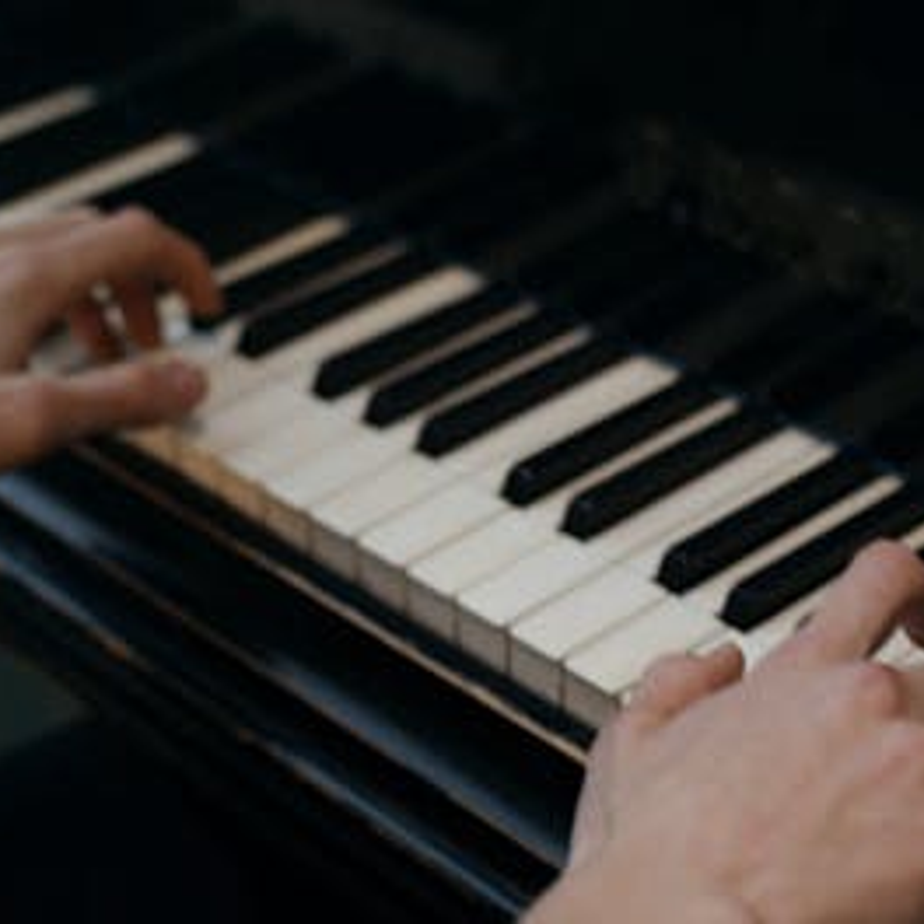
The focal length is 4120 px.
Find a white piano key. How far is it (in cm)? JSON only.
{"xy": [610, 547], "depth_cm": 137.6}
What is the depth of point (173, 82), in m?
1.652
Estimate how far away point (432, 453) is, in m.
1.436
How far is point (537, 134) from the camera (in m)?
1.509
